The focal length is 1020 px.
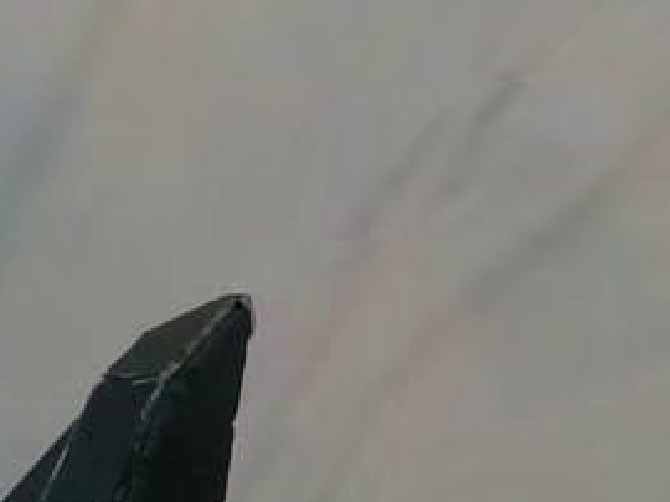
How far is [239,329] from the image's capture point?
4.33 inches

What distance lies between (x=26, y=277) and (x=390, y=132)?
0.37 m

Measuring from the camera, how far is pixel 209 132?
883 millimetres

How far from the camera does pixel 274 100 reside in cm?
85.5

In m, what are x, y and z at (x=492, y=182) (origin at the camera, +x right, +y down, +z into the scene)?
(0.105, -0.045, 0.664)

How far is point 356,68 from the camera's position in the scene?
0.82 m

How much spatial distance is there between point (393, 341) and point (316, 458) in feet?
0.28

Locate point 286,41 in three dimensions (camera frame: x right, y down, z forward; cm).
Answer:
(-4.2, -18.5, 89.1)

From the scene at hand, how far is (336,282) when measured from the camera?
2.299ft

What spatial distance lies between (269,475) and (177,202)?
0.29 metres

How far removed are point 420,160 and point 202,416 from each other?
0.63 meters

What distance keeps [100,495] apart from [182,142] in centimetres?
83.5

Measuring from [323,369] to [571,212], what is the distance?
189 mm

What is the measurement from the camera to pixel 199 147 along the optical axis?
2.884 ft

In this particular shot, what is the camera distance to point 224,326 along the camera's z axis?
0.345ft

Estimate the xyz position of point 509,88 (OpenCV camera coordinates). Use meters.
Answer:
(0.125, -0.116, 0.710)

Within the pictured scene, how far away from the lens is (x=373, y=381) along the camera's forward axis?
24.89 inches

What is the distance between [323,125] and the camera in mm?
805
